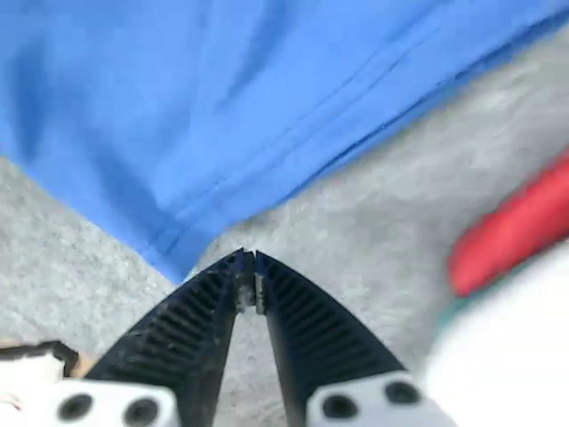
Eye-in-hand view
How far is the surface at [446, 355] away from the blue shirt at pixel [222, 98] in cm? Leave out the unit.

12.5

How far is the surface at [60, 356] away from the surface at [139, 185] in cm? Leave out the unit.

11.4

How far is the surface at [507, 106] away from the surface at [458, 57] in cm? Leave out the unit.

2.6

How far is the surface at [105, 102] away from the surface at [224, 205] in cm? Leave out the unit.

5.8

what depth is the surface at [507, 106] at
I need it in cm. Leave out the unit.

14.1

